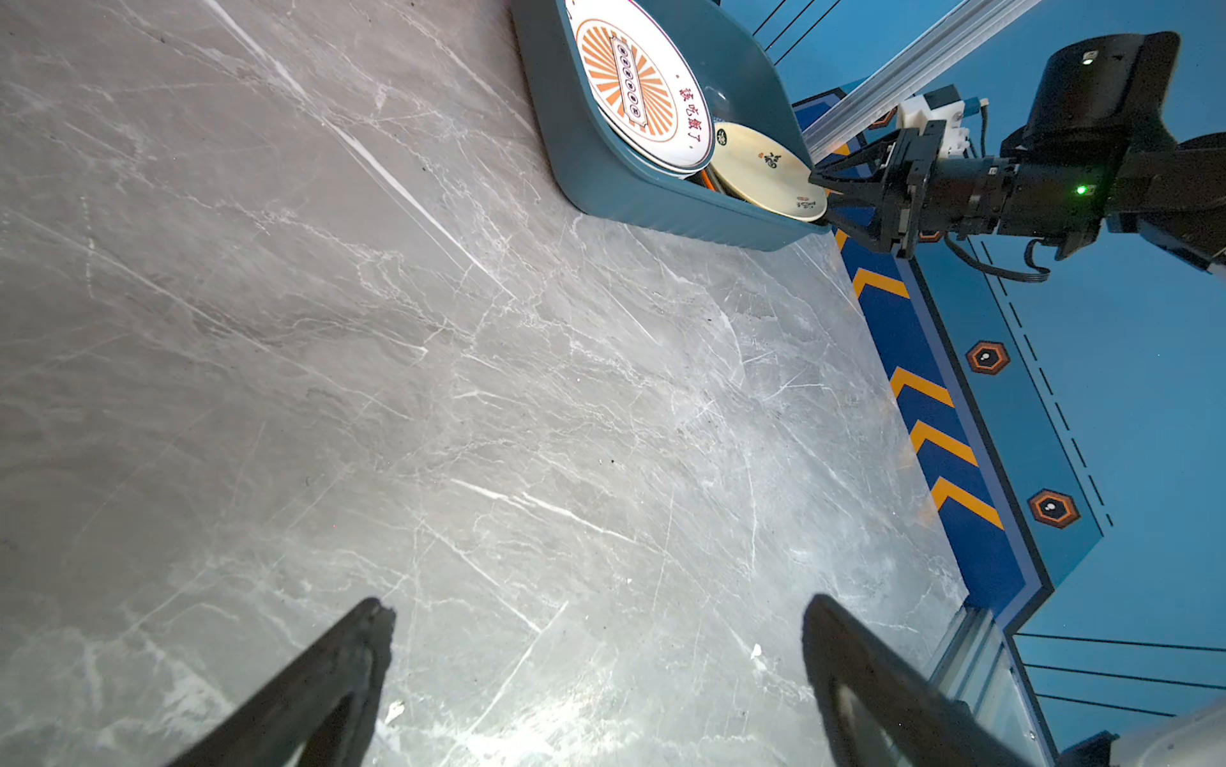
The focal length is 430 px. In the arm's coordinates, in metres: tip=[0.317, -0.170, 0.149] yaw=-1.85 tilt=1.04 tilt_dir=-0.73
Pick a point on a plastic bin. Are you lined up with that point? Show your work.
Plastic bin: pixel (610, 185)
Where the gripper would land if lowered straight down: (415, 606)
Offset right in the picture ≈ 0.079 m
Offset up in the picture ≈ 0.244 m
Picture right, in the arm's axes = (cos(yaw), sin(yaw)) = (cos(-1.85), sin(-1.85)) = (-0.276, -0.961)
Picture up, in the arm's axes = (-sin(yaw), cos(yaw)) = (0.961, -0.276)
Move = offset right · picture right + offset up · picture up = 0.079 · (-0.276, -0.961) + 0.244 · (0.961, -0.276) = (0.213, -0.143) m
New position = tip + move = (0.317, -0.170) + (0.213, -0.143) = (0.530, -0.313) m
Length of the move = √(0.213² + (-0.143)²) = 0.257 m
Lined up (within 0.02 m)? 0.257 ≥ 0.02, so no
